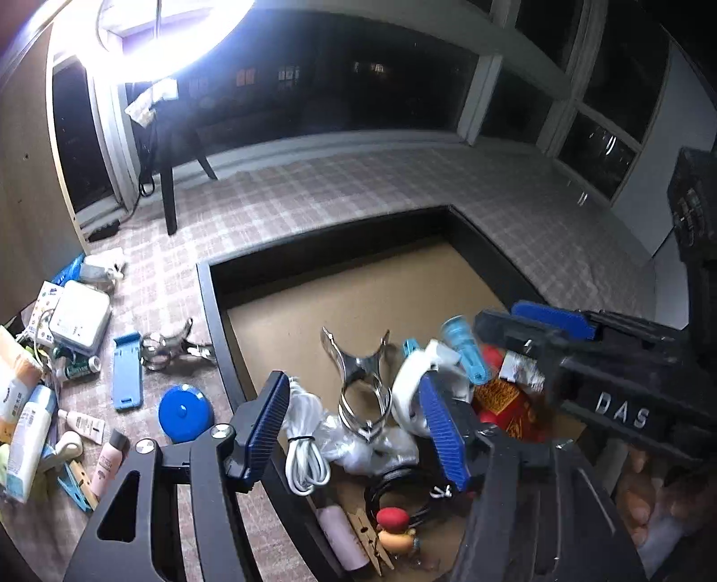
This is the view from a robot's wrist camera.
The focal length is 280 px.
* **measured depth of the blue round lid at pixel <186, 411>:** 17.6 cm
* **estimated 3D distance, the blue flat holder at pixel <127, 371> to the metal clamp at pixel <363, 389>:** 22.5 cm
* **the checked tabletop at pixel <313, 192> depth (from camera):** 39.7 cm
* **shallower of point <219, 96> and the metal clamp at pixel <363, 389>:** The metal clamp at pixel <363, 389>
